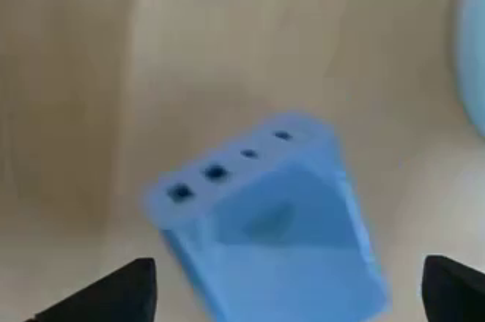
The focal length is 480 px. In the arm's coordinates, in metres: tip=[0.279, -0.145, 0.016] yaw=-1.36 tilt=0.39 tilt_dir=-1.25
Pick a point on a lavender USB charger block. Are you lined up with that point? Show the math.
Lavender USB charger block: at (271, 248)
Going straight down, the gripper lands at: (285, 269)
Gap right in the picture ≈ -0.004 m
Gap up in the picture ≈ 0.006 m
Picture right, in the arm's axes = (cos(yaw), sin(yaw)) = (cos(-1.36), sin(-1.36)) = (0.209, -0.978)
Picture up, in the arm's axes = (-sin(yaw), cos(yaw)) = (0.978, 0.209)
Move = gap right × picture right + gap up × picture up = -0.004 × (0.209, -0.978) + 0.006 × (0.978, 0.209) = (0.005, 0.005) m
New position = tip + move = (0.279, -0.145) + (0.005, 0.005) = (0.284, -0.140) m
Distance to move = √(0.005² + 0.005²) = 0.007 m
Lined up (within 0.02 m)? 0.007 < 0.02, so yes
